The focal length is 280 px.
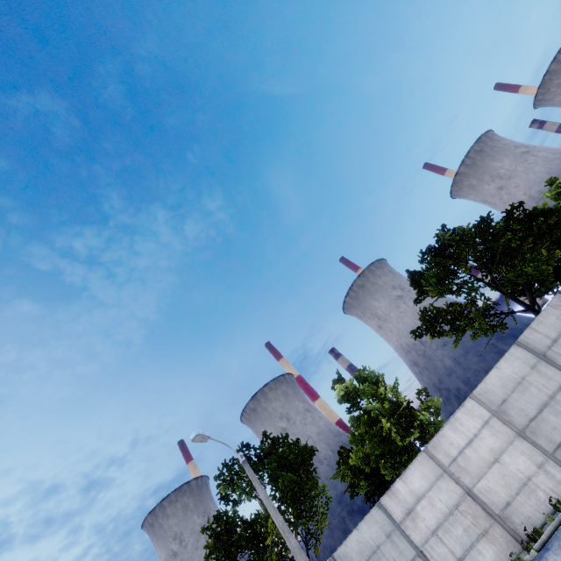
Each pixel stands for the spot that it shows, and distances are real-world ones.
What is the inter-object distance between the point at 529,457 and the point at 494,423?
51.6 inches

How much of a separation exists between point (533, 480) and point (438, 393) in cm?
7718

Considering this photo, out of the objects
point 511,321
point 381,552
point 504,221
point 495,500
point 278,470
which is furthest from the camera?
point 511,321

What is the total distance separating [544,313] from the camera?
38.4 ft

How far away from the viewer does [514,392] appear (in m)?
11.0

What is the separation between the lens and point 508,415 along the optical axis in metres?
10.8

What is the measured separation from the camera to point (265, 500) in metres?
12.0

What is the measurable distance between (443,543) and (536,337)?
861cm

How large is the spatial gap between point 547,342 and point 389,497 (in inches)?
351

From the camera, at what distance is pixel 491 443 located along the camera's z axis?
1071 cm

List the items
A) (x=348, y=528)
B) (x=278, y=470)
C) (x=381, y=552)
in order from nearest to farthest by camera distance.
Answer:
(x=381, y=552) < (x=278, y=470) < (x=348, y=528)

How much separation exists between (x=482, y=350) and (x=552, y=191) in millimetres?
46069

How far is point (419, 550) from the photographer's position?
34.1ft

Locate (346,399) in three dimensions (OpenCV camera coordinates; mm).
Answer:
(3631, 6517, 15391)

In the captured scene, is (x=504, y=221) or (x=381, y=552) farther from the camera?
(x=504, y=221)

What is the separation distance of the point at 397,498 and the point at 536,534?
4291mm

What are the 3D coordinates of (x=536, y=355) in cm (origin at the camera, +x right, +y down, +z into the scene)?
(1015, 297, 1111)

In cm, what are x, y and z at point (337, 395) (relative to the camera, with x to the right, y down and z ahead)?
(315, 642, 1562)

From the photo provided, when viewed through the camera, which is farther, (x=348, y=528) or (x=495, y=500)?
(x=348, y=528)

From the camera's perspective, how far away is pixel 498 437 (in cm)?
1070

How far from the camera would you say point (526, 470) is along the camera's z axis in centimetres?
1005

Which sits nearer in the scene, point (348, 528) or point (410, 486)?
point (410, 486)

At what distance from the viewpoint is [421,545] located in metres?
10.4
